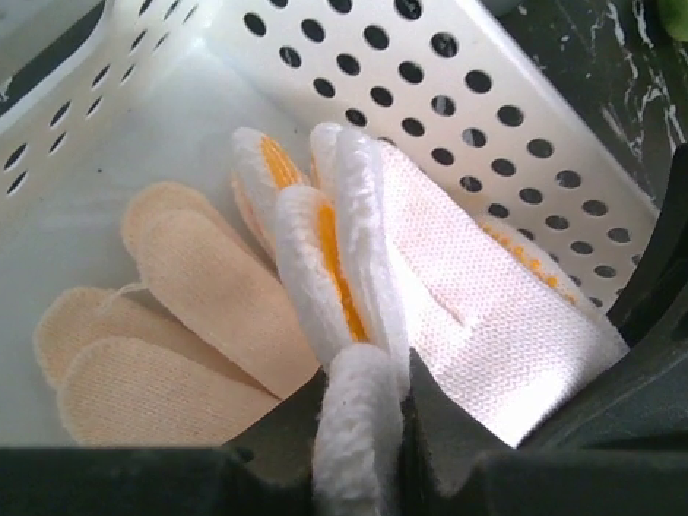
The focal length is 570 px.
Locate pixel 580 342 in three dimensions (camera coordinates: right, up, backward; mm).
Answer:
(66, -24, -154)

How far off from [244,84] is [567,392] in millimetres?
150

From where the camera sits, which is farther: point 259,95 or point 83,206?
point 259,95

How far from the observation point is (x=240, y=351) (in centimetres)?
18.1

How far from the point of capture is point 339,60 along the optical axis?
0.191 metres

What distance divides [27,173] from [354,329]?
0.300 feet

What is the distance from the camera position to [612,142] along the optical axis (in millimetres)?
335

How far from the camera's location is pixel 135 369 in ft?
0.536

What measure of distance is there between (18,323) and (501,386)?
0.425 ft

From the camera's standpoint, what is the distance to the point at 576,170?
0.606 feet

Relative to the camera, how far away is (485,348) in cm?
15.3

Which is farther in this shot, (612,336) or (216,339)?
(216,339)

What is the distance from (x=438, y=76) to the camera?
0.591ft

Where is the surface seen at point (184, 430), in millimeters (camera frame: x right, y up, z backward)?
(-46, -50, -166)

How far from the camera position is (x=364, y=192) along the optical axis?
0.441 feet

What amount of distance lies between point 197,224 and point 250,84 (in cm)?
6.1

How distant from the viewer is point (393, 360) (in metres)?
0.113

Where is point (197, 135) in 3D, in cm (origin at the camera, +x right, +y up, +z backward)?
(-4.8, 4.1, -19.6)

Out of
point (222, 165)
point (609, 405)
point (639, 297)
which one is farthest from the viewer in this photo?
point (222, 165)

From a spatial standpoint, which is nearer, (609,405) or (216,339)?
(609,405)

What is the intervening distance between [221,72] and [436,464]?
0.172m

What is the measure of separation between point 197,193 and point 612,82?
283 mm

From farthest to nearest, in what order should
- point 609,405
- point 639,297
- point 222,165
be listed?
point 222,165
point 639,297
point 609,405
